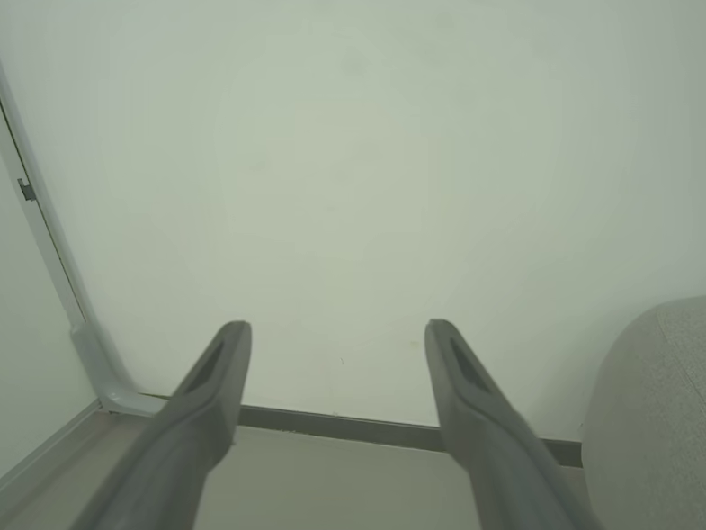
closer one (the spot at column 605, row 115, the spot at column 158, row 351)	The spot at column 605, row 115
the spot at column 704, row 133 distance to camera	46.6 cm
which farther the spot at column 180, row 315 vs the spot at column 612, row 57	The spot at column 180, row 315
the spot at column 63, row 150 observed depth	73.0 cm
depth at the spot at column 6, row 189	72.2 cm
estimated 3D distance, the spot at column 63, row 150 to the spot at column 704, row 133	89.1 cm
